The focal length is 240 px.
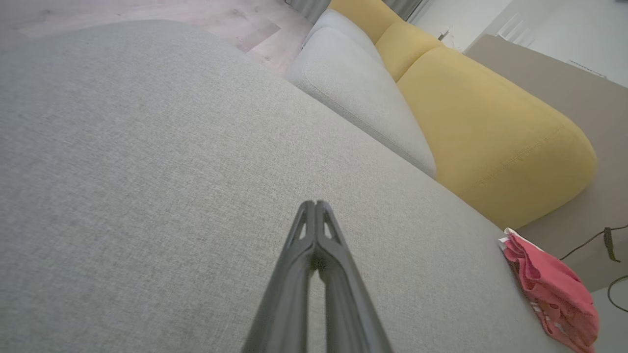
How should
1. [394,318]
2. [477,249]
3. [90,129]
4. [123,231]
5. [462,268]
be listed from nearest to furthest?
[123,231]
[90,129]
[394,318]
[462,268]
[477,249]

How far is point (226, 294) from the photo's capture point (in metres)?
0.162

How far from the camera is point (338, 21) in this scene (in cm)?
177.1

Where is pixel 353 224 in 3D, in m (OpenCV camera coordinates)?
(0.043, 0.041, 0.263)

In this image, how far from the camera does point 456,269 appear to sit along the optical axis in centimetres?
32.4

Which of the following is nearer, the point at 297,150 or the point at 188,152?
the point at 188,152

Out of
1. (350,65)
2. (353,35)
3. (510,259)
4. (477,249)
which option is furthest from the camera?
(353,35)

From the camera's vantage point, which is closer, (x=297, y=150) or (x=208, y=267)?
(x=208, y=267)

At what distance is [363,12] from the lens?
93.43 inches

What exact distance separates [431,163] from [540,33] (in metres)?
1.559

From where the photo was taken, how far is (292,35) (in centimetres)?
217.1

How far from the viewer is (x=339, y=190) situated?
28.7cm

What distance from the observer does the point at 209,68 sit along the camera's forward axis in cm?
31.2

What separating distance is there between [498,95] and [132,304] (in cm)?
106.9

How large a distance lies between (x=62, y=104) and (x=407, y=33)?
220.3 cm

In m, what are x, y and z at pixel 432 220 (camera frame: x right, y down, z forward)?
(0.186, 0.052, 0.374)

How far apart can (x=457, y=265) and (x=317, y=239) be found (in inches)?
13.16

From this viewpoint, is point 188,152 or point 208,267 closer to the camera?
point 208,267

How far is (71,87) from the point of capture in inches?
7.42

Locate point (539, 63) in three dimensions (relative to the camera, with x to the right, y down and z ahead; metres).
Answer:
(1.061, -0.578, 1.068)

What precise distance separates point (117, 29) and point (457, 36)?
223.8 centimetres

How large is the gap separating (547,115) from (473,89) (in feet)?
1.059

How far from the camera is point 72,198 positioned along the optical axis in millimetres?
143
